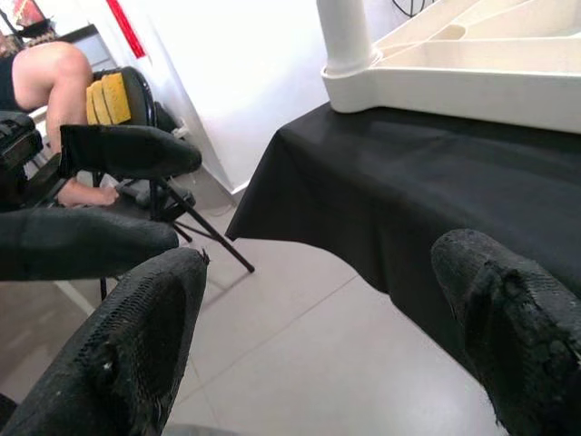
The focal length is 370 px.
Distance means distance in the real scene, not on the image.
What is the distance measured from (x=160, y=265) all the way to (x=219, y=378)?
3.437 feet

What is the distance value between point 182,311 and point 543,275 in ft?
0.244

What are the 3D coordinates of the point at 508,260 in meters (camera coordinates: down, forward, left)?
(0.009, 0.075, -0.045)

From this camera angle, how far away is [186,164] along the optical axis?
196 mm

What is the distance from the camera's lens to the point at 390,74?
26.6 cm

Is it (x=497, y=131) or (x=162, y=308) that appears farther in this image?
(x=497, y=131)

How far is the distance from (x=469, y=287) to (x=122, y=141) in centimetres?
17.9

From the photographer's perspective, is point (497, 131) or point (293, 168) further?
point (293, 168)

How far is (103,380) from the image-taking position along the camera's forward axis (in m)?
0.058

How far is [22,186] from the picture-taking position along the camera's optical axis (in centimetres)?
16.1

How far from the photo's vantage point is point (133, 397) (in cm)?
6.3

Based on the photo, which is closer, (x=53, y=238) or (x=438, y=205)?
(x=53, y=238)

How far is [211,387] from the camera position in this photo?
1004 millimetres

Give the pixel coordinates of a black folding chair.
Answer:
[138, 96]

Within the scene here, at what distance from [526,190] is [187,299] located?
6.61 inches

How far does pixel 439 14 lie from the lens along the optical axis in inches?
13.60

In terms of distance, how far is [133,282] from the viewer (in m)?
0.073

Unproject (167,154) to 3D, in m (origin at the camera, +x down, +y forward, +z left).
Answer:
(-0.031, 0.194, 0.065)
